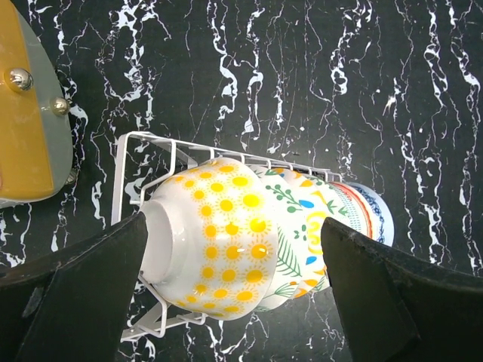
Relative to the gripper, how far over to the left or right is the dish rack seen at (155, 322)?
left: 64 millimeters
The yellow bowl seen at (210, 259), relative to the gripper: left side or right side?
left
